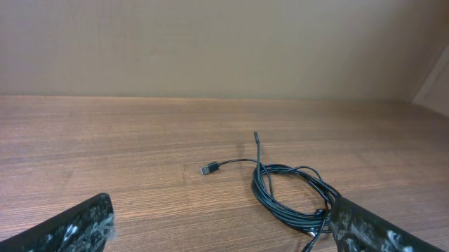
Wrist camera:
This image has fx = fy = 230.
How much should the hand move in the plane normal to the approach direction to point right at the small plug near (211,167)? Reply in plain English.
Move 22 millimeters left and 153 millimeters down.
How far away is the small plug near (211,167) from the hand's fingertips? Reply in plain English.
281 millimeters, roughly.
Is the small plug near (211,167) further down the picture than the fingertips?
No.
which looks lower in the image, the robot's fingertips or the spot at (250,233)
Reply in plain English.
In the image, the spot at (250,233) appears lower than the robot's fingertips.
